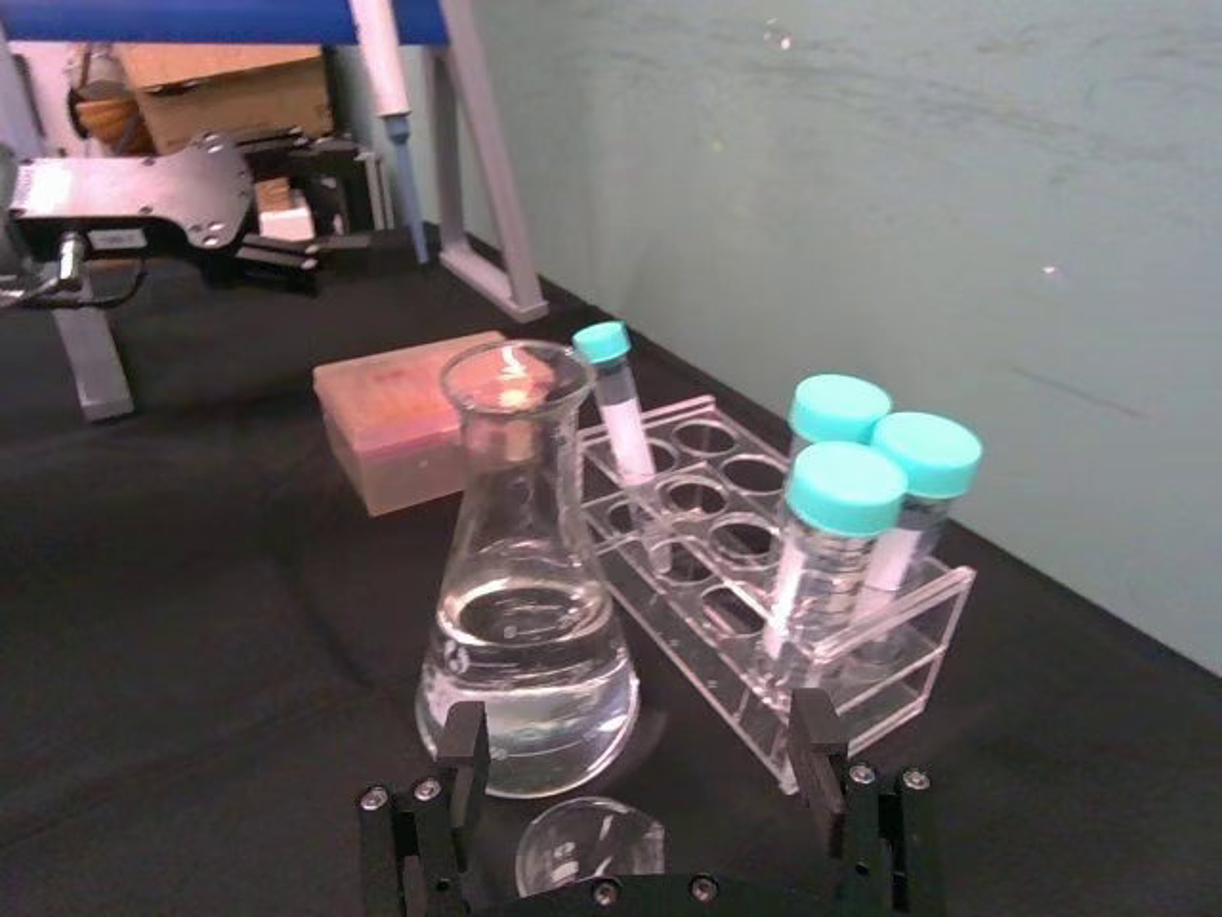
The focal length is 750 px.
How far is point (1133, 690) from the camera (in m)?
0.320
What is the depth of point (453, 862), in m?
0.118
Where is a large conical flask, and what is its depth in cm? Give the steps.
Position in the image: (527, 639)
Opposite edges: (526, 341), (526, 795)
Apparent span = 795 - 341 = 454 px
Actual span ~ 15.7 cm
Depth = focal length * actual span / apparent span = 750 * 15.7 / 454 = 25.9 cm
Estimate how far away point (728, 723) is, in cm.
30.1
